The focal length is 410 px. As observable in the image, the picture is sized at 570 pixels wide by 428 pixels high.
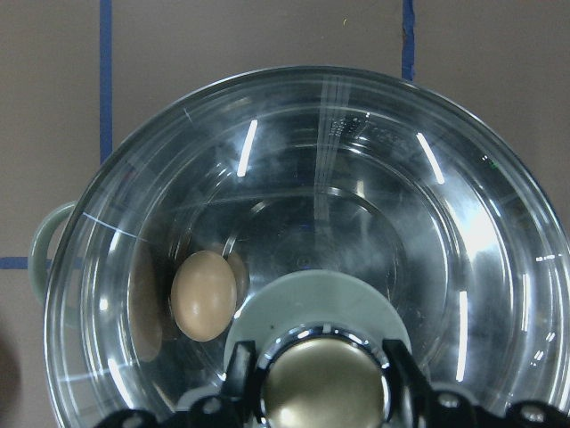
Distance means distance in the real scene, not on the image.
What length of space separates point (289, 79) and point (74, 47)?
0.233 metres

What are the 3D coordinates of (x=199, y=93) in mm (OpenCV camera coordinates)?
(-40, -55, 189)

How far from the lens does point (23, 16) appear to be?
33.5cm

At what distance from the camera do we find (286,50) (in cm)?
33.2

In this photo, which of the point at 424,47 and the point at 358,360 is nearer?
the point at 358,360

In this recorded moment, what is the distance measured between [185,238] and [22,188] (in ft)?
0.561

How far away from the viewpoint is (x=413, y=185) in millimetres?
266

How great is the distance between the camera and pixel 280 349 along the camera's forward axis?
134mm

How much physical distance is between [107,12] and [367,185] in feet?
0.823

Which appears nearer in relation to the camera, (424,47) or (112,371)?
(112,371)

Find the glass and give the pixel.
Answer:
(258, 214)

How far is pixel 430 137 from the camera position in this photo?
0.217 meters

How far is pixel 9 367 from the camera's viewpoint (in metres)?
0.345

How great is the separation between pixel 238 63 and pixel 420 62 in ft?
0.478

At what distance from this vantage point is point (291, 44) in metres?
0.331

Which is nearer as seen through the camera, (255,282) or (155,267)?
(155,267)

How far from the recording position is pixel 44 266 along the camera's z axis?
0.224 metres

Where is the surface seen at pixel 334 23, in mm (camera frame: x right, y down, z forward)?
(38, -152, 330)
